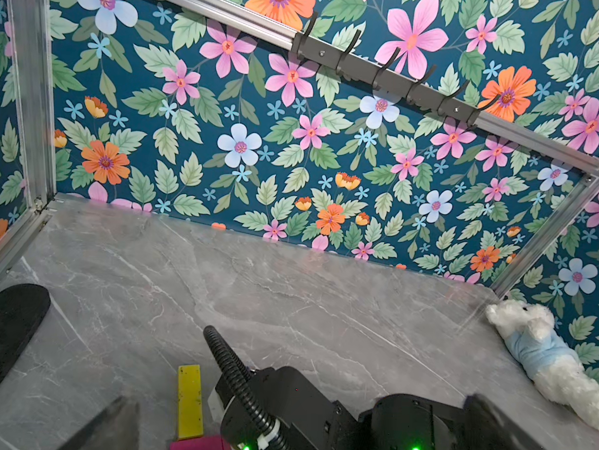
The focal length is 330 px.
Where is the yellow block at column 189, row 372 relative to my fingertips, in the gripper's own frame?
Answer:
left: 160 mm, down: 288 mm, forward: 257 mm
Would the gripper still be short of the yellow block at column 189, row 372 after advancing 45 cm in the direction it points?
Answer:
no
